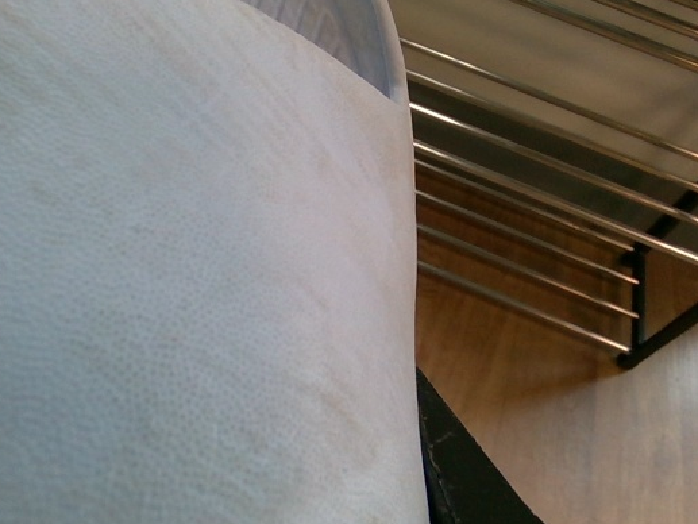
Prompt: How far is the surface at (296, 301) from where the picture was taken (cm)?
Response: 6.1cm

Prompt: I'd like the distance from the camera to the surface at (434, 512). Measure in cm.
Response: 6.3cm

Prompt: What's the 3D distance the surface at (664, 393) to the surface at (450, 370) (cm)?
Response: 25.7cm

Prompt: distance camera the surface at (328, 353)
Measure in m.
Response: 0.063m

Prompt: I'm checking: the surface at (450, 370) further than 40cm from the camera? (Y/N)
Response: Y

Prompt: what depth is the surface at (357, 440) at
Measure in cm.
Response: 6.4cm

